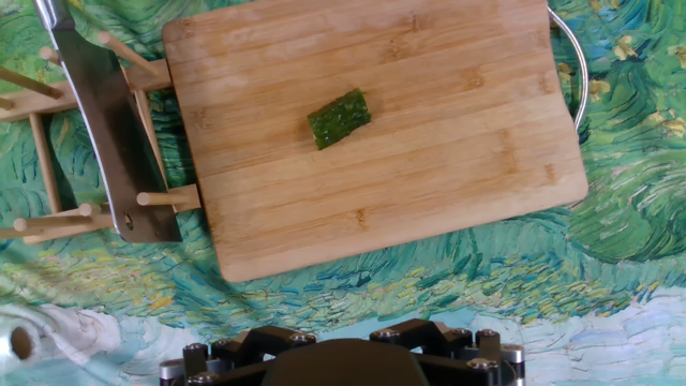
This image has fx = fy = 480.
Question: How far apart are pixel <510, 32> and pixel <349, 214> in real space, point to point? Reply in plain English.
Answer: About 21.8 centimetres apart.

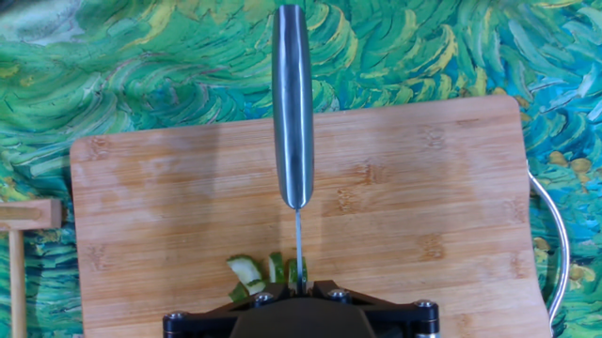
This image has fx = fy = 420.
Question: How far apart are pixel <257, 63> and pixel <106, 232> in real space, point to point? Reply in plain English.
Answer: About 17.5 centimetres apart.

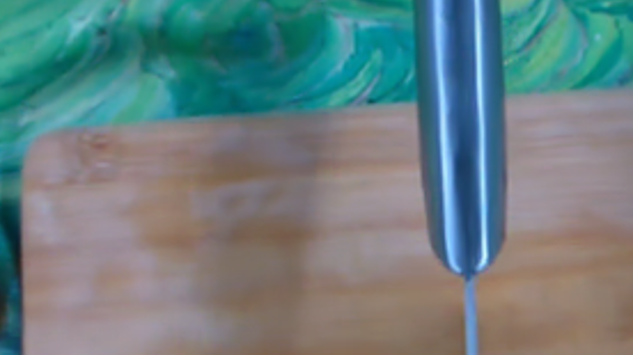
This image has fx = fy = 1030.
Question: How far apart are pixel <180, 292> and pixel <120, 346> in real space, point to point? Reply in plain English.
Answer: About 2.4 centimetres apart.

